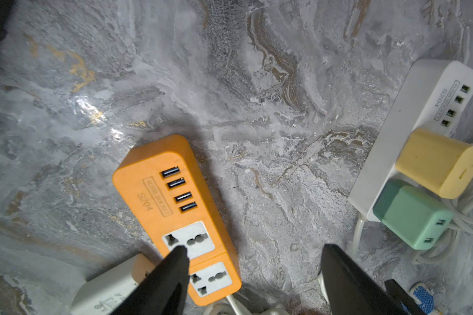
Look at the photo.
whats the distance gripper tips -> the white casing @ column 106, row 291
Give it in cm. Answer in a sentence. The white casing @ column 106, row 291 is 17 centimetres away.
